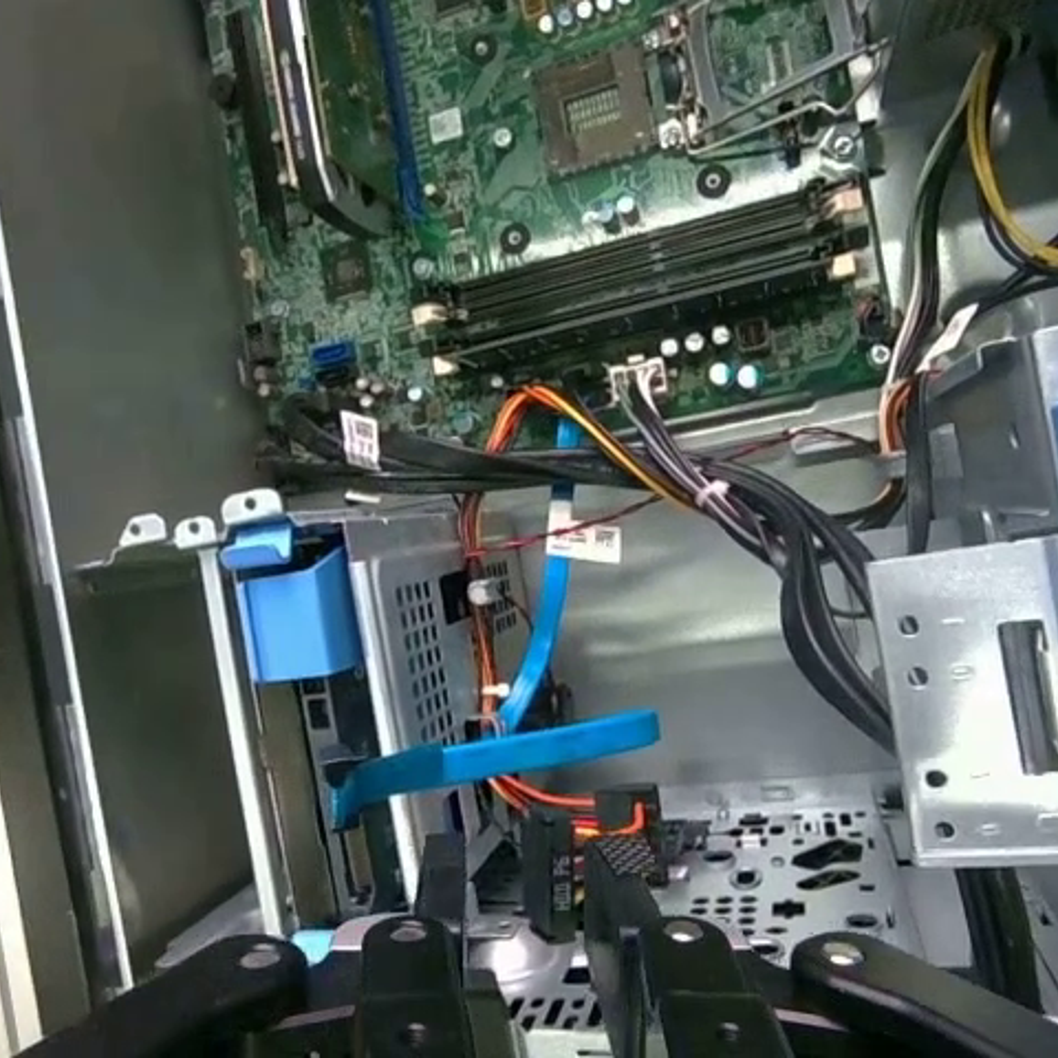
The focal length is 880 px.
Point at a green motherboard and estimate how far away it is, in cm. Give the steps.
Pixel: (569, 192)
Edge pixels: (241, 220), (871, 220)
Apparent size = 871 − 241 = 630 px
Actual size ≈ 24.9 cm
Distance = focal length × actual size / apparent size = 880 × 24.9 / 630 = 34.8 cm
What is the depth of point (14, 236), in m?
0.23
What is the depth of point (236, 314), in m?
0.37
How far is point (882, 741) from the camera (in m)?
0.20
